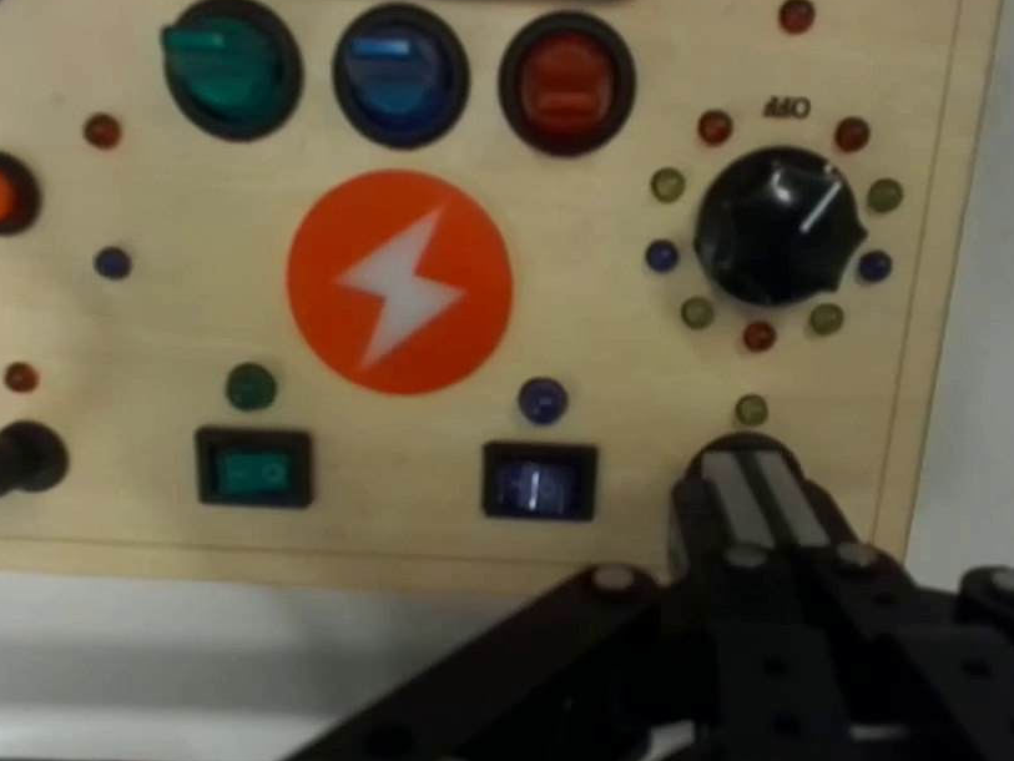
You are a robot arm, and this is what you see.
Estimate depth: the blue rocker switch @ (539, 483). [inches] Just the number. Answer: 6.6
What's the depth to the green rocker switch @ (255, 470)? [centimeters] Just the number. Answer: 16.8
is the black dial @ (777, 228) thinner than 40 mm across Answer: yes
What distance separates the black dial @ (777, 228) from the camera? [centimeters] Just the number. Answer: 14.2
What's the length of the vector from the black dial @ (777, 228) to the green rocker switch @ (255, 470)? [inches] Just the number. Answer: 4.0
